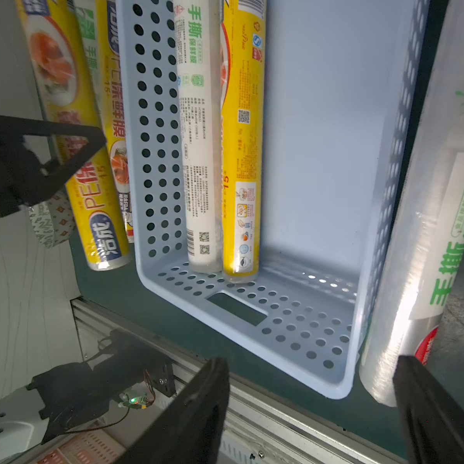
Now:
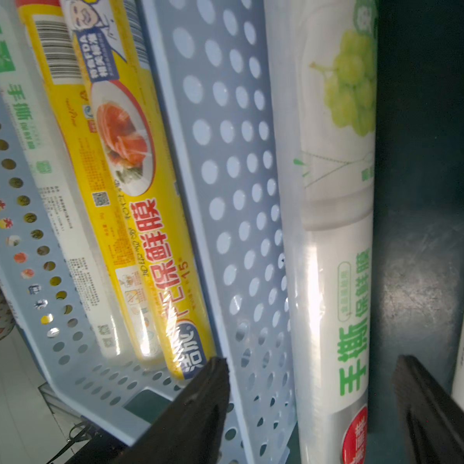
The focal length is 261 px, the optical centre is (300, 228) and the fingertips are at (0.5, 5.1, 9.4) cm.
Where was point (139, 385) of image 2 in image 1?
[215, 288]
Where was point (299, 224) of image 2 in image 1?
[441, 147]
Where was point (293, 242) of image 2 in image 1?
[427, 162]
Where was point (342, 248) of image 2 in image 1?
out of view
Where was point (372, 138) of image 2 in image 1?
out of view
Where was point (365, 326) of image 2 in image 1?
out of view
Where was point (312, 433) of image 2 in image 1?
[389, 334]
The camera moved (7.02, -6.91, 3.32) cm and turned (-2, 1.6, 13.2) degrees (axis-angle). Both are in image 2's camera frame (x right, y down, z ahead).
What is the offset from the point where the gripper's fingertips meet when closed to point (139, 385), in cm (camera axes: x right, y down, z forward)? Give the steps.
Match in image 1: (215, 288)
Lens distortion: small
Corrected for the turn = (215, 288) rotated by (2, -1.6, -13.2) degrees = (223, 298)
Parallax in y = 298 - 385 = -87 px
Pixels from centre = 298 - 228 = 70 px
Depth = (focal length * move down - pixels from centre * move ahead) / parallax = (261 * (-6.91) - 70 * 3.32) / (-87) = (-1803.51 - 232.4) / (-87) = -2035.91 / (-87) = 23.4 cm
Right of the camera ≈ -14.6 cm
Down from the camera ≈ 13.2 cm
From the fingertips = (right, down, depth) - fingertips = (-14.6, 13.2, 23.4) - (0.5, 5.1, 9.4) = (-15.1, 8.1, 14.0) cm
Would the fingertips close on that exact spot? no
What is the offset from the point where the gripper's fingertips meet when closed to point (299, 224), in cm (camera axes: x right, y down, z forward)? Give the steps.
Match in image 1: (441, 147)
Lens distortion: small
Corrected for the turn = (441, 147) rotated by (2, -1.6, -13.2) degrees = (410, 109)
Parallax in y = 109 - 224 = -115 px
Pixels from centre = 109 - 228 = -119 px
Depth = (focal length * move down - pixels from centre * move ahead) / parallax = (261 * (-6.91) - (-119) * 3.32) / (-115) = (-1803.51 - (-395.08)) / (-115) = -1408.43 / (-115) = 12.2 cm
Right of the camera = (x - centre x) * depth / focal length = (299 - 300) * 12.2 / 261 = 0.0 cm
Down from the camera = (y - centre y) * depth / focal length = (224 - 228) * 12.2 / 261 = -0.2 cm
From the fingertips = (right, down, depth) - fingertips = (0.0, -0.2, 12.2) - (0.5, 5.1, 9.4) = (-0.5, -5.3, 2.8) cm
Would the fingertips close on that exact spot? no
